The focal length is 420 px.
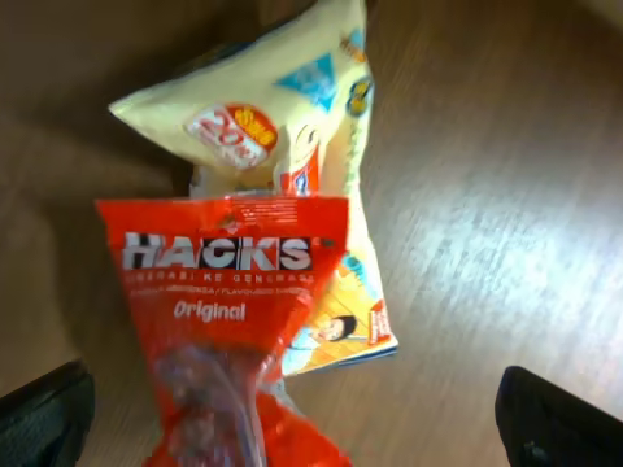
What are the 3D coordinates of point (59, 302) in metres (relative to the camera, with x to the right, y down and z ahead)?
(-0.142, 0.039, 0.230)

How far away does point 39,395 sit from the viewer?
0.07 meters

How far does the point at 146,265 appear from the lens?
7.60 inches

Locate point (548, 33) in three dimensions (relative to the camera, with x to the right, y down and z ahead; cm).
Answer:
(17.3, -14.7, 31.2)

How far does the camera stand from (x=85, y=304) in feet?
0.77

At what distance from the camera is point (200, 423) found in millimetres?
193

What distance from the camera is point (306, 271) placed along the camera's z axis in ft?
0.64

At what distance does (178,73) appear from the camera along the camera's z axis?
0.24 metres

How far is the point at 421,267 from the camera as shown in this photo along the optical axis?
0.959 ft

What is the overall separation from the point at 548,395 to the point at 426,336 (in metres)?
0.22

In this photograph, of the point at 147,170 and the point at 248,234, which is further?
the point at 147,170

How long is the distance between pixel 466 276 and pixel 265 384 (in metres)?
0.17

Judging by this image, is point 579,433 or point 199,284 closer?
point 579,433

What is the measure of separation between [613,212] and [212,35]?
12.73 inches

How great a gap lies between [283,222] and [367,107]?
7.3cm

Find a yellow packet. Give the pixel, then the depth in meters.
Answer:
(270,105), 0.181 meters

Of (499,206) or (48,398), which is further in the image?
(499,206)

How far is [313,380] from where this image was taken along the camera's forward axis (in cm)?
27.4
